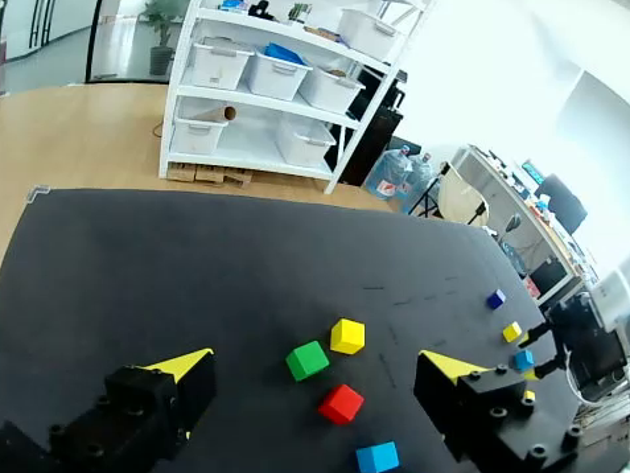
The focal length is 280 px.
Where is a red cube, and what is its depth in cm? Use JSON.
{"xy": [342, 404], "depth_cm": 24.6}
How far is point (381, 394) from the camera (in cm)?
29.8
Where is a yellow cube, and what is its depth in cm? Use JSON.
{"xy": [348, 333], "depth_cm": 30.7}
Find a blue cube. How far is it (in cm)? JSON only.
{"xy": [377, 459], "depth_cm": 21.5}
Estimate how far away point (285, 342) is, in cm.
30.1
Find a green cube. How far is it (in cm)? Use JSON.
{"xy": [307, 360], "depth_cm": 26.5}
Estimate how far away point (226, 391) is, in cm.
23.7
